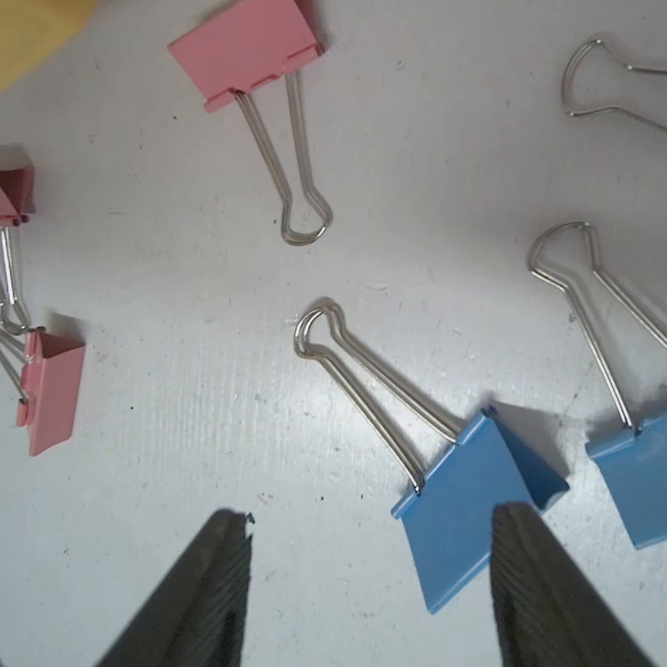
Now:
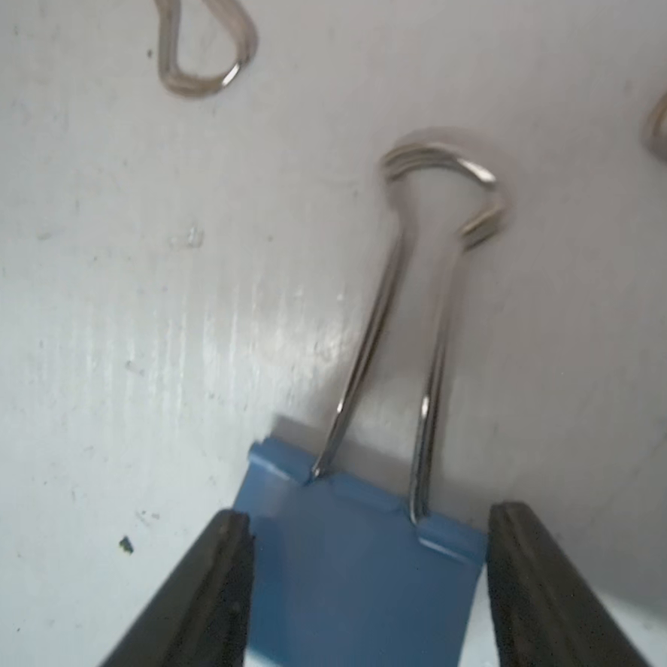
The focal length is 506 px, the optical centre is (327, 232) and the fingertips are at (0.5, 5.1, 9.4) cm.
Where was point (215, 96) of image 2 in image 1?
[310, 244]
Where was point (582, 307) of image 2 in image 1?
[508, 352]
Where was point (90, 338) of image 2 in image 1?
[233, 381]
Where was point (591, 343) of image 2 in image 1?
[514, 372]
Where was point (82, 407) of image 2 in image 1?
[226, 426]
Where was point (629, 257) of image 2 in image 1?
[528, 325]
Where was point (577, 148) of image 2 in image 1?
[496, 270]
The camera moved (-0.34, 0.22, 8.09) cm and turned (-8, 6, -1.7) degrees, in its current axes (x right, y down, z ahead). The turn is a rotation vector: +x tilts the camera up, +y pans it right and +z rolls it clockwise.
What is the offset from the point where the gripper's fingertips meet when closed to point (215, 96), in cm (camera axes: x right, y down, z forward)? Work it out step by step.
Same point in image 1: (310, 244)
Lens distortion: small, but non-square pixels can throw off triangulation
Depth ≈ 9.4 cm
Right of the camera = (x − centre x) × depth ÷ focal length = (215 − 327) × 9.4 ÷ 506 = -2.1 cm
Down from the camera = (y − centre y) × depth ÷ focal length = (96 − 232) × 9.4 ÷ 506 = -2.5 cm
From the fingertips = (right, down, depth) − fingertips = (-2.1, -2.5, 9.4) − (0.5, 5.1, 9.4) = (-2.6, -7.6, 0.0) cm
Would closing now pinch that exact spot? no
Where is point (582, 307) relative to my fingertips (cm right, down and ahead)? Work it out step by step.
Same point in image 1: (508, 352)
Lens distortion: small
Without the rotation = (508, 352) rotated by (8, -6, 1.7) degrees = (444, 281)
Shift in x = 444 − 582 = -138 px
Pixels from centre = 444 − 327 = 117 px
Depth = (focal length × move right − pixels from centre × move ahead) ÷ shift = (506 × (-0.34) − 117 × 8.09) ÷ (-138) = (-172.04 − 946.53) ÷ (-138) = -1118.57 ÷ (-138) = 8.1 cm
Right of the camera = (x − centre x) × depth ÷ focal length = (582 − 327) × 8.1 ÷ 506 = 4.1 cm
Down from the camera = (y − centre y) × depth ÷ focal length = (307 − 232) × 8.1 ÷ 506 = 1.2 cm
From the fingertips = (right, down, depth) − fingertips = (4.1, 1.2, 8.1) − (0.5, 5.1, 9.4) = (3.6, -3.9, -1.3) cm
Would closing now pinch that exact spot? no
